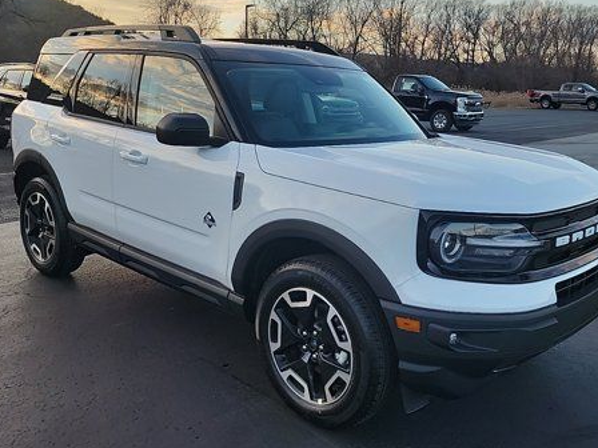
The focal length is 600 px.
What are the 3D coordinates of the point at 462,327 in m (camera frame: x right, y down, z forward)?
(0.67, 0.42, 2.46)

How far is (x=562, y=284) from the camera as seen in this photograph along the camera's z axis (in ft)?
8.83

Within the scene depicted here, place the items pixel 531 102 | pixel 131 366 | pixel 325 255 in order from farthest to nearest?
pixel 531 102
pixel 131 366
pixel 325 255

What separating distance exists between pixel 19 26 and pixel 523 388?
78.6m

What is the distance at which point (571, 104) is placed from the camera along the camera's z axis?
46162 mm

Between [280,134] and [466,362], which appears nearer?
[466,362]

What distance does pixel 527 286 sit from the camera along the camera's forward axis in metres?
2.56

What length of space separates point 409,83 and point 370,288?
67.2ft

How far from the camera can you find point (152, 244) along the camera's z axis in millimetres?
3821

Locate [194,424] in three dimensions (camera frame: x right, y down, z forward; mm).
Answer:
(-517, 991, 3018)

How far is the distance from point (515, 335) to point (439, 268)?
41 cm

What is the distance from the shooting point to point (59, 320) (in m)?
4.23

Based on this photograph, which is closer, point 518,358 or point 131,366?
point 518,358

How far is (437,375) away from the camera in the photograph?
2550 mm

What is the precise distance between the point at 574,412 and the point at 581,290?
764 mm

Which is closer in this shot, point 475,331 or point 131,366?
point 475,331

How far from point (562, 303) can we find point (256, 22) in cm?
7756

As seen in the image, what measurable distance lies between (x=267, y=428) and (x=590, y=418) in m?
1.67

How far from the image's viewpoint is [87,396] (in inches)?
128

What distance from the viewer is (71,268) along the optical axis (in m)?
5.03

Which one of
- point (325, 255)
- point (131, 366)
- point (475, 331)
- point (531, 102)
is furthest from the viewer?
point (531, 102)

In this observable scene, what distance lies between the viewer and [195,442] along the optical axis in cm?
288

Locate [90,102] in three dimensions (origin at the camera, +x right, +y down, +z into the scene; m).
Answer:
(-1.55, -0.91, 4.43)
